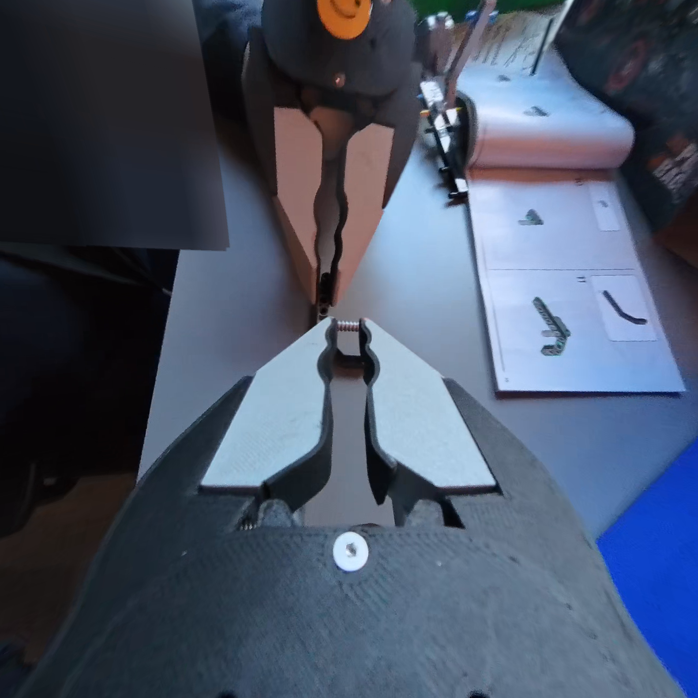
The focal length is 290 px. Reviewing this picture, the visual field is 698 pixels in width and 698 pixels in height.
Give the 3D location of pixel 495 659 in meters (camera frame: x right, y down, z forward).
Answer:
(0.020, 0.041, 0.039)

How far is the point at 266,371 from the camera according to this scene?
98 millimetres

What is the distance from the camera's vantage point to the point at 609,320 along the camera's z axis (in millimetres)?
217

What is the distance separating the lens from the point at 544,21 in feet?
1.081

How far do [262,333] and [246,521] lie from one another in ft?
0.554

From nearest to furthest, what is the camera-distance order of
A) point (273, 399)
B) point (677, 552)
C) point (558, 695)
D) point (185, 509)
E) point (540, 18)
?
point (558, 695)
point (185, 509)
point (273, 399)
point (677, 552)
point (540, 18)

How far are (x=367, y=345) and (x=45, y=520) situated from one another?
49.24 inches

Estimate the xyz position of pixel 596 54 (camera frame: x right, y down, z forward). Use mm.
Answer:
(229, -273, 273)

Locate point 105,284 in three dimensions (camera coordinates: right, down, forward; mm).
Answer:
(-203, -54, 246)

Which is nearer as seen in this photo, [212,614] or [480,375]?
[212,614]

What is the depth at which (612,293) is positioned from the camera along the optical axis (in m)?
0.224

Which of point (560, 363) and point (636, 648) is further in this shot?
point (560, 363)

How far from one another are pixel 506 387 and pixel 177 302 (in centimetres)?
24.7

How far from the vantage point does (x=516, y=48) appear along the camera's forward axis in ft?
1.032

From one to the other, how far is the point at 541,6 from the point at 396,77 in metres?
0.370

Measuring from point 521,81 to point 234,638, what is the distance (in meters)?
0.431

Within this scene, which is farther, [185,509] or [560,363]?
[560,363]

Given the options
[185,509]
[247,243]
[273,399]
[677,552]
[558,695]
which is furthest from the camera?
[247,243]

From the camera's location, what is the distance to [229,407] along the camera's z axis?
8.4 cm

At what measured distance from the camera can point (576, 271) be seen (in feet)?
0.754

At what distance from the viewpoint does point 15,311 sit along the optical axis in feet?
0.620

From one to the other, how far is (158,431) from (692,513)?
298 millimetres

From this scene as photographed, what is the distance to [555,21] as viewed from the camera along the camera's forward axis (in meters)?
0.328
